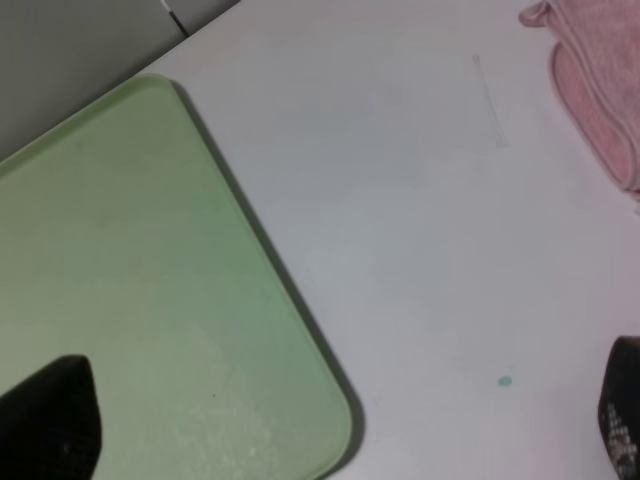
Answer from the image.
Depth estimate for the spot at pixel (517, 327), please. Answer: 41.9 centimeters.
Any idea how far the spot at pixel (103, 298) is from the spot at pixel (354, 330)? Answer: 23.3 centimeters.
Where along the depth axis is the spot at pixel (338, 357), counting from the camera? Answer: 44.8 centimeters.
